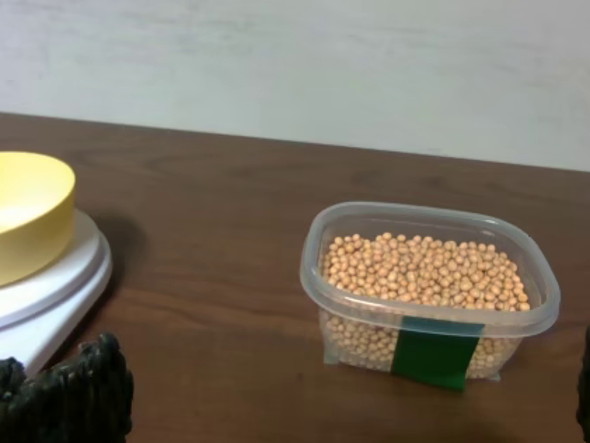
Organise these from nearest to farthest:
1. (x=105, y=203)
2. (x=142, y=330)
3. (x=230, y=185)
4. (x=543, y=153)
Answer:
(x=142, y=330)
(x=105, y=203)
(x=230, y=185)
(x=543, y=153)

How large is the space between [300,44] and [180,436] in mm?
455

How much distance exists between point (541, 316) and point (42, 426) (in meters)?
0.246

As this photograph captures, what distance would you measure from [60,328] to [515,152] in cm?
56.3

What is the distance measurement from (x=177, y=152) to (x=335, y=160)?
0.198 m

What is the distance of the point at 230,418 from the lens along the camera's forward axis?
27.2cm

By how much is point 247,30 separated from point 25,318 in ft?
1.323

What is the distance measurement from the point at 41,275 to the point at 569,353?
14.45 inches

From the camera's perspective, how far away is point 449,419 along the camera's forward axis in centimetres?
26.7

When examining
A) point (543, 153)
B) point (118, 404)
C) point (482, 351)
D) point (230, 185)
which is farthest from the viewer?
point (543, 153)

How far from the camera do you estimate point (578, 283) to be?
388 millimetres

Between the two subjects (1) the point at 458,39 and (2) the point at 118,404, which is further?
(1) the point at 458,39

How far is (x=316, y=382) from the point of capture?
29.2 cm

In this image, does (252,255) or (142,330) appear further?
(252,255)

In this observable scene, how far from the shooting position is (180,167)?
1.791ft

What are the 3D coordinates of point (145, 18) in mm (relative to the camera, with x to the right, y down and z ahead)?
(-178, -243, 563)

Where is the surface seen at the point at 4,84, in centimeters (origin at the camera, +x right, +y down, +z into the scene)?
(-37.4, -17.8, 62.9)

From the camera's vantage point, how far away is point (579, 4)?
1.630ft

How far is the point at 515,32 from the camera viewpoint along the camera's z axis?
1.709 ft

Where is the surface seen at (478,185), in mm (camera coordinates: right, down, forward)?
(229, -44, 544)

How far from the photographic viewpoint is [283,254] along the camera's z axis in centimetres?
40.7

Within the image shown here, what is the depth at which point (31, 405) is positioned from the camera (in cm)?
7.6

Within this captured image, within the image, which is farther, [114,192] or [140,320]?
[114,192]
